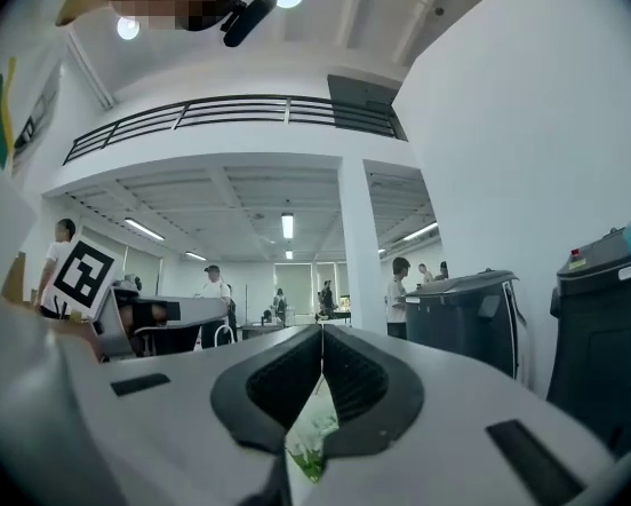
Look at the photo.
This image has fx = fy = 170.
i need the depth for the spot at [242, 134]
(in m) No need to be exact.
1.5 m from the camera.
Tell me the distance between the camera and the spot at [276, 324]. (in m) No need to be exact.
Approximately 3.4 m.
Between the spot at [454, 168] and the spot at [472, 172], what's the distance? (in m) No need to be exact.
I get 0.2 m.
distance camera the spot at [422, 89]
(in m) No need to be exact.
About 1.4 m from the camera.
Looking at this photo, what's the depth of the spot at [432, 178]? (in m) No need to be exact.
The camera is 1.6 m from the spot at [432, 178].
